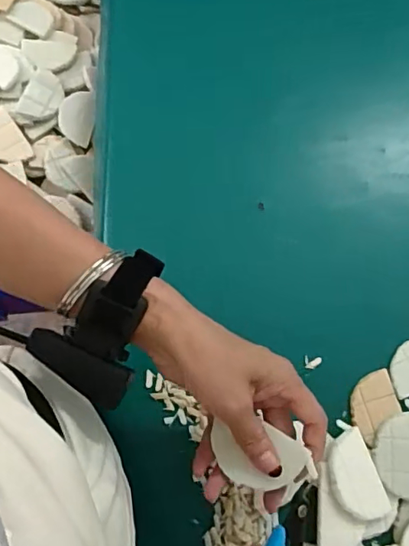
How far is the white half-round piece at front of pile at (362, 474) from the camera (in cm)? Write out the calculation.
Opposite edges: (337, 436), (373, 521)
True size ≈ 7.3 cm
Size in pixels = √((373 - 337)² + (521 - 436)²) = 92 px
Focal length ≈ 520 px
Distance from the camera = focal length × true size / size in pixels = 520 × 7.3 / 92 = 41.3 cm
